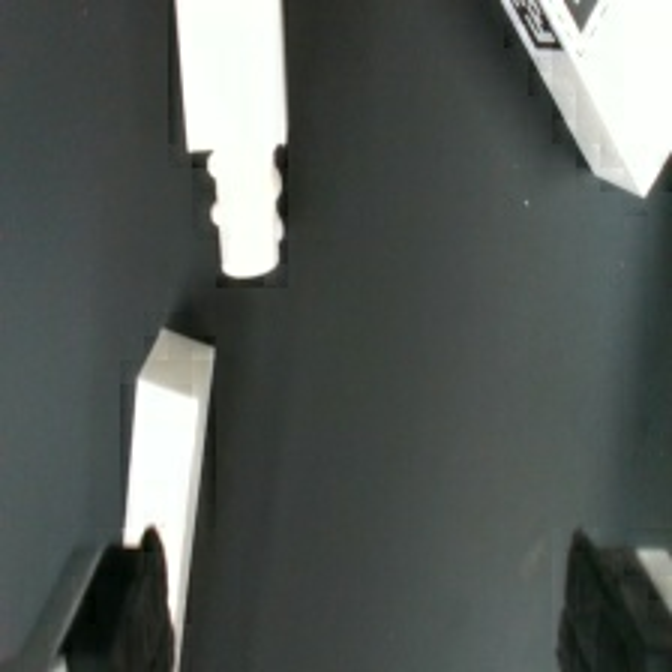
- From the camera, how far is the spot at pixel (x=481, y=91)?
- 7 in.
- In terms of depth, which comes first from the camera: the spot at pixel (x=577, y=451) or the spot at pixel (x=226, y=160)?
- The spot at pixel (x=226, y=160).
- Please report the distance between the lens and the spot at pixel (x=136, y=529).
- 7 in.
